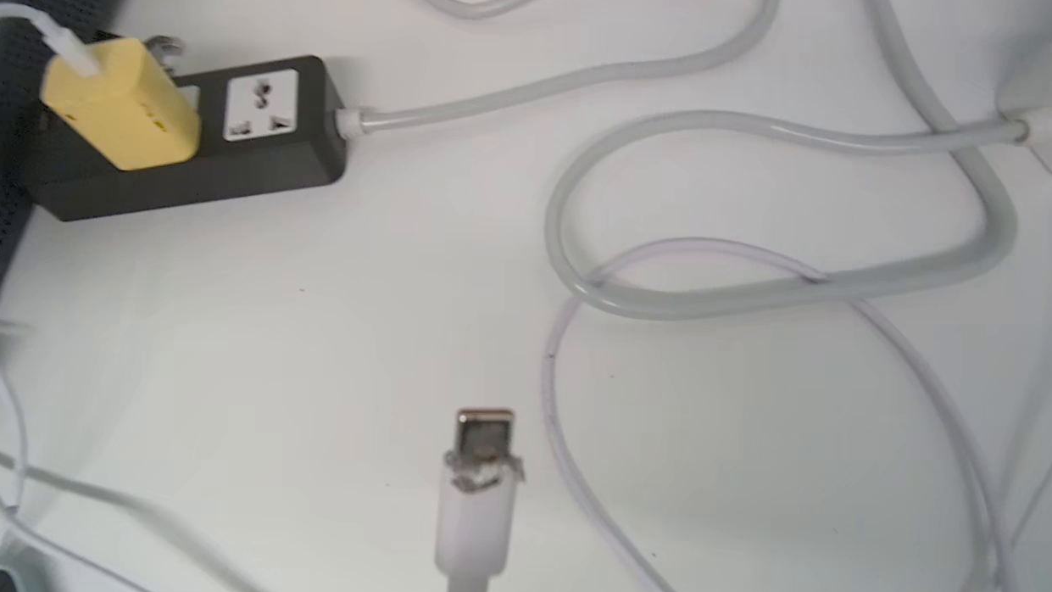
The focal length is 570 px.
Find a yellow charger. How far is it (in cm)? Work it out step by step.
Position in the image: (130, 113)
Opposite edges: (91, 143), (159, 65)
Apparent size = sqrt((159 - 91)^2 + (143 - 65)^2) = 103 px
True size ≈ 4.4 cm
Depth = focal length * true size / apparent size = 570 * 4.4 / 103 = 24.3 cm
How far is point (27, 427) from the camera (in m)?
0.263
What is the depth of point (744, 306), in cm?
23.6
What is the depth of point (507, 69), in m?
0.295
